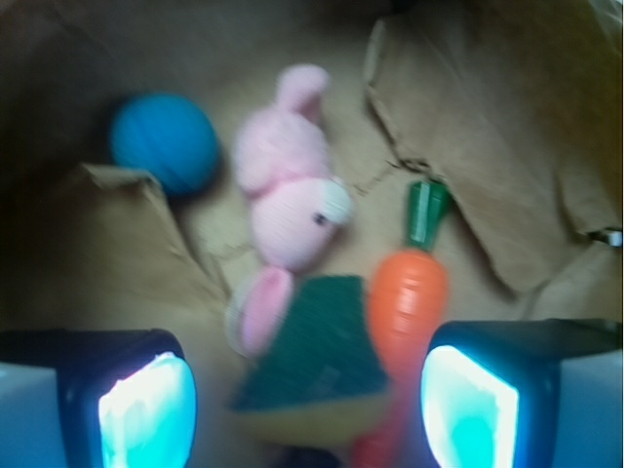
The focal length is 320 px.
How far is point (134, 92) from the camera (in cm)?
13.4
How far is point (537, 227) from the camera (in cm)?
14.4
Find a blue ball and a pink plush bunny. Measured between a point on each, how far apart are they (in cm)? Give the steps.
Blue ball: pixel (165, 141), depth ≈ 11.3 cm
Pink plush bunny: pixel (292, 211), depth ≈ 11.2 cm
Offset across the image ≈ 5.2 cm
Depth offset = 11.3 - 11.2 = 0.1 cm
Distance = √(offset across the image² + depth offset²) = √(5.2² + 0.1²) = 5.2 cm
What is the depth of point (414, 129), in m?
0.150
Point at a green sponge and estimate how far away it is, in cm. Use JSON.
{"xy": [317, 356], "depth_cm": 9.3}
